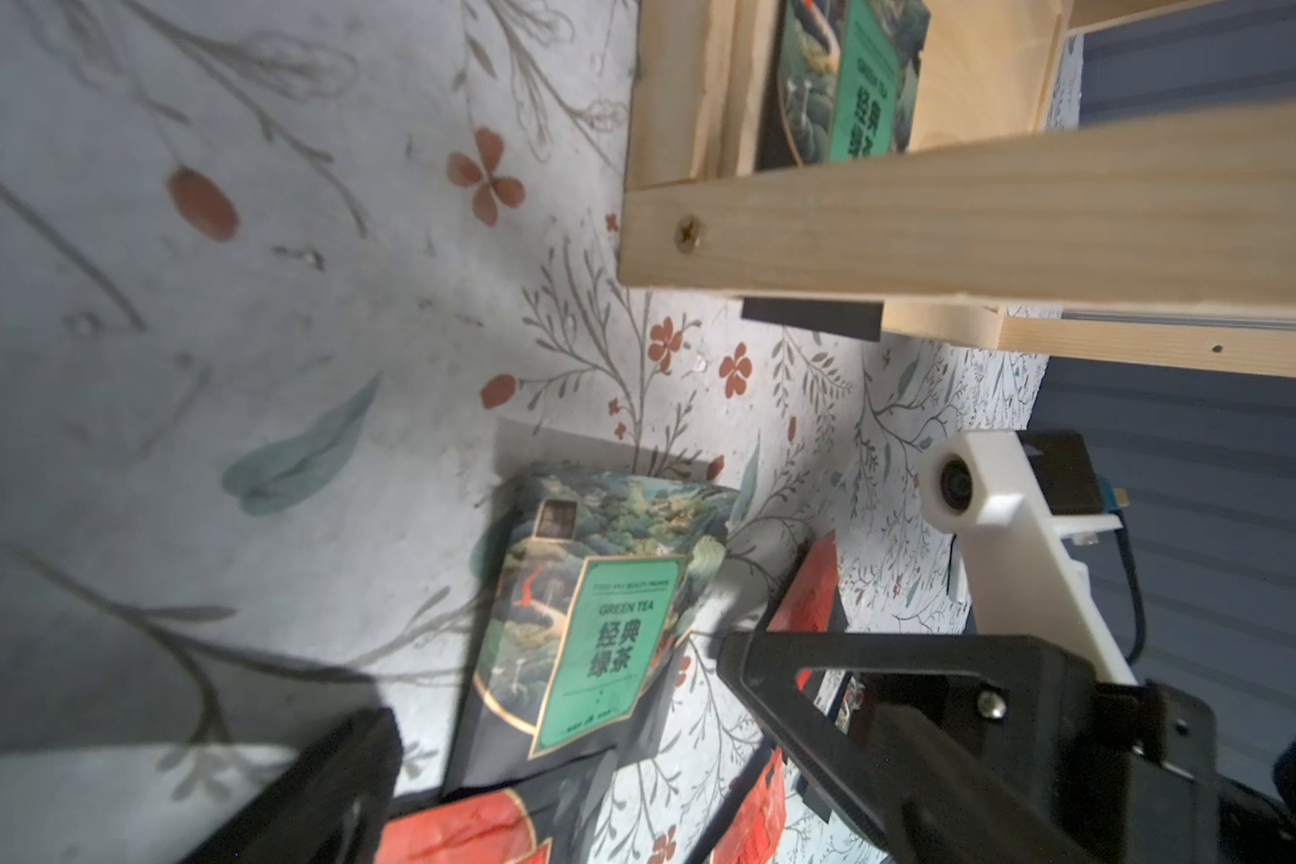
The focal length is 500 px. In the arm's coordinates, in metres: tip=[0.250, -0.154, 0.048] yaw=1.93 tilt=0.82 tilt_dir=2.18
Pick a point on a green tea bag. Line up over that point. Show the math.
Green tea bag: pixel (594, 621)
Spot straight below the gripper: (538, 661)
Gap right in the image ≈ 0.015 m
Gap up in the image ≈ 0.003 m
Image right, in the arm's axes = (cos(yaw), sin(yaw)) = (cos(1.93), sin(1.93)) = (-0.352, 0.936)
Image up, in the arm's axes = (-sin(yaw), cos(yaw)) = (-0.936, -0.352)
Move = gap right × image right + gap up × image up = 0.015 × (-0.352, 0.936) + 0.003 × (-0.936, -0.352) = (-0.008, 0.013) m
Target = tip + move = (0.250, -0.154) + (-0.008, 0.013) = (0.242, -0.141) m
Distance to move = √((-0.008)² + 0.013²) = 0.015 m
Lined up already (within 0.02 m)? 0.015 < 0.02, so yes
